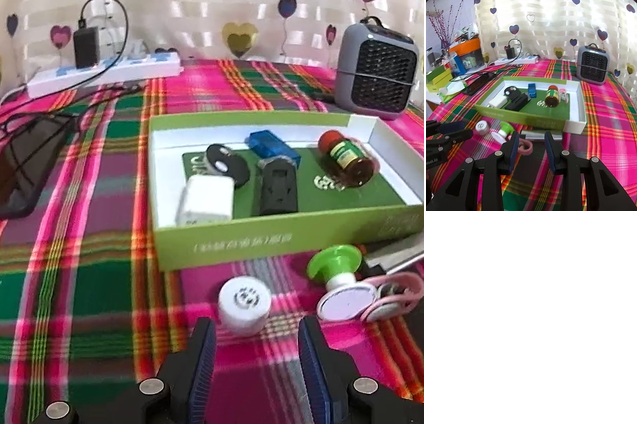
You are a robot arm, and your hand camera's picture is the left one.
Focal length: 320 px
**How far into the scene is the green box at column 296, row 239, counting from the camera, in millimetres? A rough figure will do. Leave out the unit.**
195

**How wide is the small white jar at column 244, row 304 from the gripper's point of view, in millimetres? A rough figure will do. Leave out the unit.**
27

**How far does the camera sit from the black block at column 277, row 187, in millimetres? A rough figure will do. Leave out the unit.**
219

